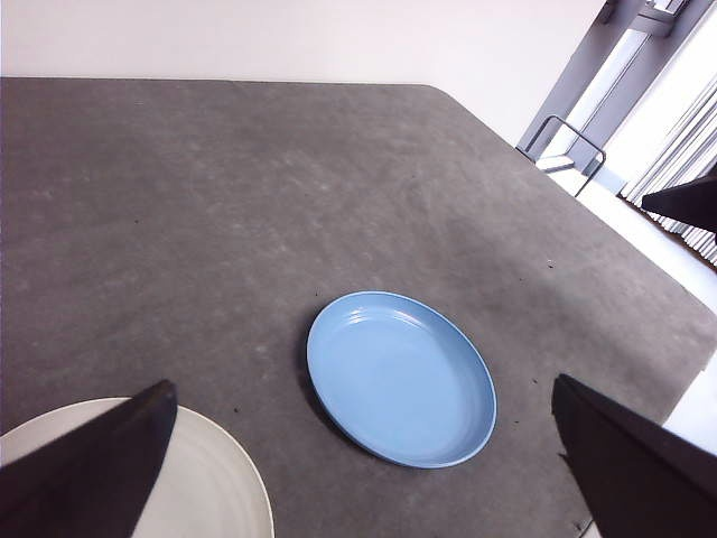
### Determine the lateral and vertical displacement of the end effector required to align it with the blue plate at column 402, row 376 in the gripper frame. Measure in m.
right: 0.035, down: 0.208

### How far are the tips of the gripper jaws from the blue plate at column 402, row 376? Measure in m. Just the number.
0.396

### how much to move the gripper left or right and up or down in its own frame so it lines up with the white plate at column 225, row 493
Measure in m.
left: 0.103, down: 0.210

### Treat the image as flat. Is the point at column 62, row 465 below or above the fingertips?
below

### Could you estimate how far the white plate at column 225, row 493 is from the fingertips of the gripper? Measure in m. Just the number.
0.298

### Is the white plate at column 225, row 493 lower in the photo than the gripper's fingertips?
yes

